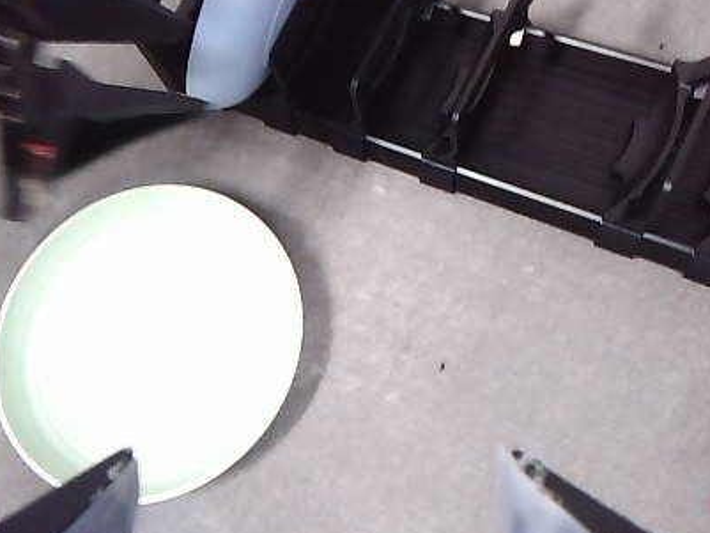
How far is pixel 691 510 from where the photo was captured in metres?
0.412

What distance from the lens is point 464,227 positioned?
0.492m

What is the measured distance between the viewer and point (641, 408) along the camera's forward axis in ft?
1.425

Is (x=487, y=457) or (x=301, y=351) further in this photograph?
(x=301, y=351)

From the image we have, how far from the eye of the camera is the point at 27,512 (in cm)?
9.8

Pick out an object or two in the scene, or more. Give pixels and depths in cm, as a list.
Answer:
- green plate (151, 339): 50.1 cm

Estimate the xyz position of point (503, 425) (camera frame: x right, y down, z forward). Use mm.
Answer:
(83, 89, 445)

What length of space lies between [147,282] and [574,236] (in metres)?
0.268

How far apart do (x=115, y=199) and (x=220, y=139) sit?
83 millimetres

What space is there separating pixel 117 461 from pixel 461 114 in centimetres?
36.5

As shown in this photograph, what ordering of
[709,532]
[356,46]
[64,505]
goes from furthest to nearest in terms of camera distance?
[356,46]
[709,532]
[64,505]

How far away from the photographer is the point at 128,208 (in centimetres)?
51.8

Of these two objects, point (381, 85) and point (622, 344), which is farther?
point (381, 85)

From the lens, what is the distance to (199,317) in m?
0.501

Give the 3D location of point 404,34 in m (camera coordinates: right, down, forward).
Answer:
(0.031, -0.145, 0.511)

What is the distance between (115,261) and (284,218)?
0.114 metres

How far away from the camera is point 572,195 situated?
0.475 meters

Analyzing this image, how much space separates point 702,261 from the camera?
0.437 metres
